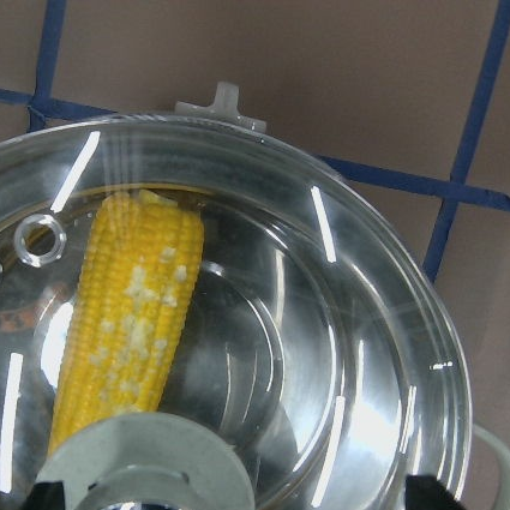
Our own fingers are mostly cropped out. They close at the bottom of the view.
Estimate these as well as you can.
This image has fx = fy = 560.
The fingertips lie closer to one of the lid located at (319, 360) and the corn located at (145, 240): the corn.
